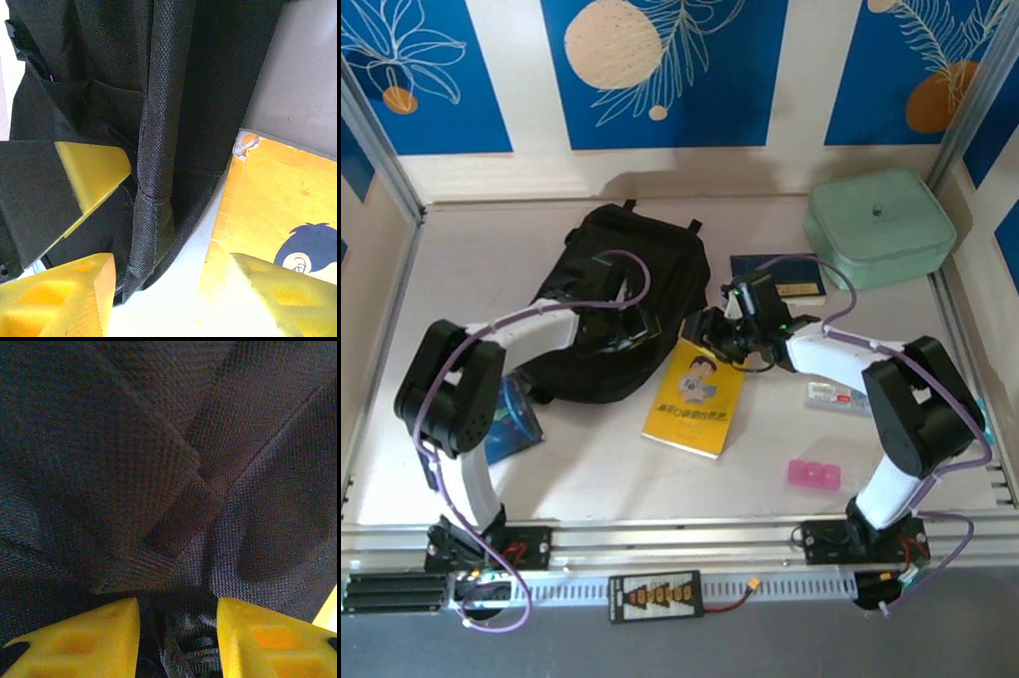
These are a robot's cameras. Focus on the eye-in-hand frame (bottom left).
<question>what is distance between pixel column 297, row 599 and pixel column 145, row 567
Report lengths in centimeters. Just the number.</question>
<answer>6.1</answer>
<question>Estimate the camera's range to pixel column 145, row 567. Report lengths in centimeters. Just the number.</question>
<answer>7.9</answer>
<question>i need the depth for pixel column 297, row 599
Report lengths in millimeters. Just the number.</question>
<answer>100</answer>
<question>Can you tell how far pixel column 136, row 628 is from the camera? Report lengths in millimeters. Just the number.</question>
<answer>82</answer>
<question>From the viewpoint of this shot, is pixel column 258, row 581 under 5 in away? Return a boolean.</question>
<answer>True</answer>
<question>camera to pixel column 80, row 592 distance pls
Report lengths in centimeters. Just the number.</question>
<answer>8.3</answer>
